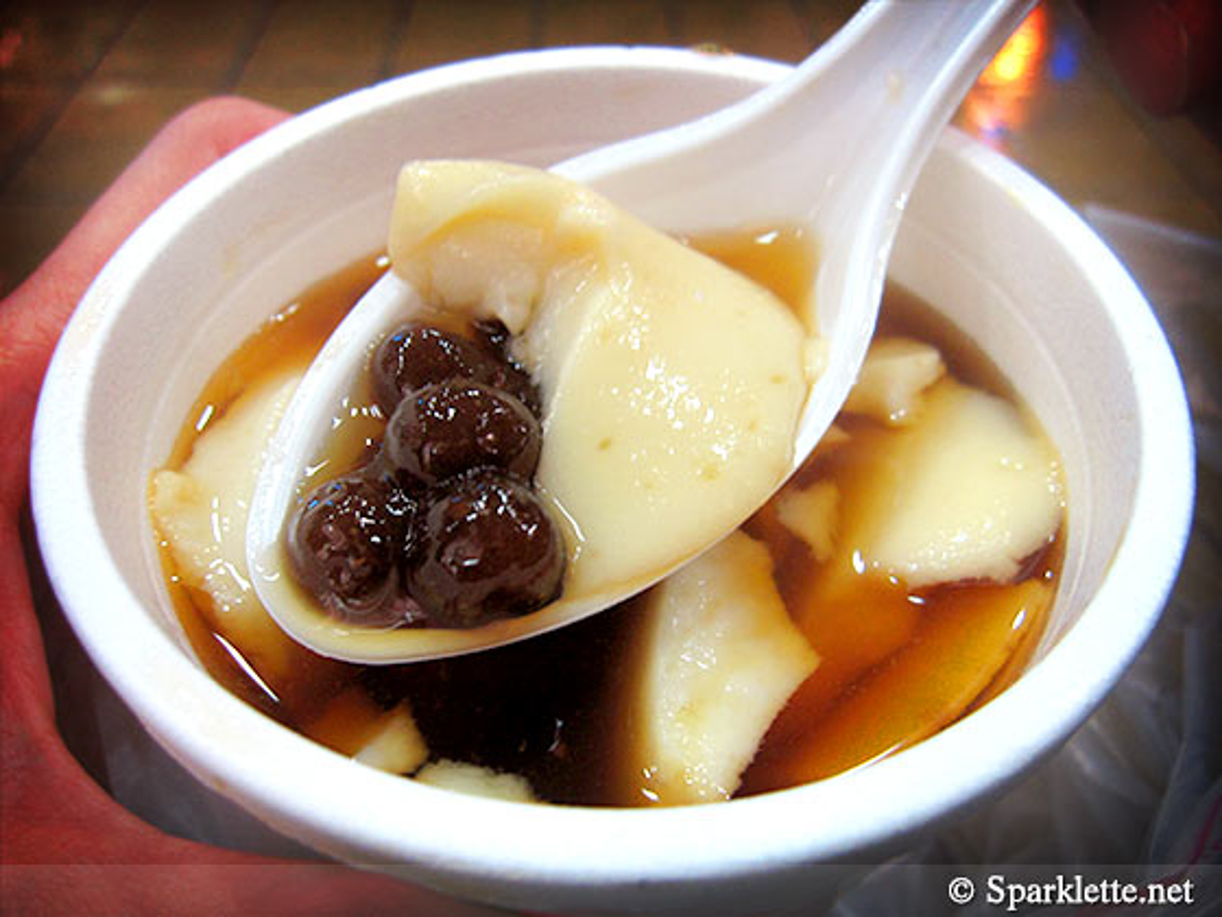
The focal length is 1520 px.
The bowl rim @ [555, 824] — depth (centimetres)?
Looks like 14.6 centimetres.
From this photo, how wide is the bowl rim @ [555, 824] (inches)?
About 4.4 inches across.
